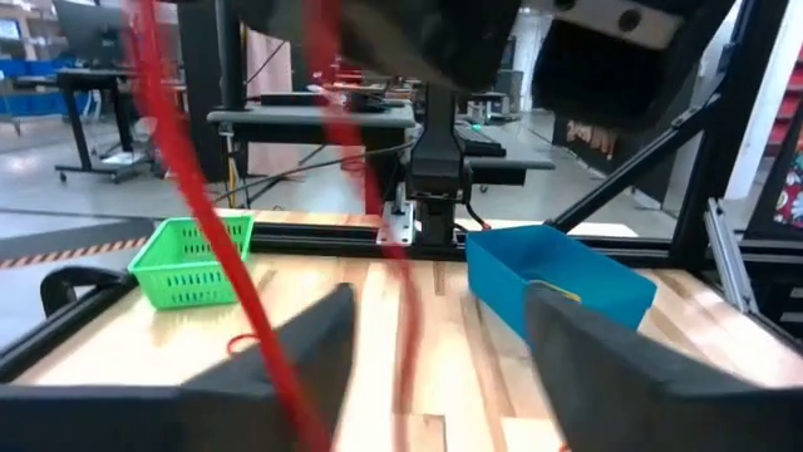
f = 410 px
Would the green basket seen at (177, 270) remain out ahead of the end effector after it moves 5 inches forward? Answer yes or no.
Yes
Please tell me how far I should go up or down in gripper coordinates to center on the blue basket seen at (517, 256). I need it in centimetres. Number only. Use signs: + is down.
+16.1
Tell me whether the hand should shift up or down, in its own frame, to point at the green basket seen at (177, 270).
down
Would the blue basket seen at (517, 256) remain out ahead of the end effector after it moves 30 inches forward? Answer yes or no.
No
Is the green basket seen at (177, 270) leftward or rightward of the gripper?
left
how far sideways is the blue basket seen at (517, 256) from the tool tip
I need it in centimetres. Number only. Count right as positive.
+13.7
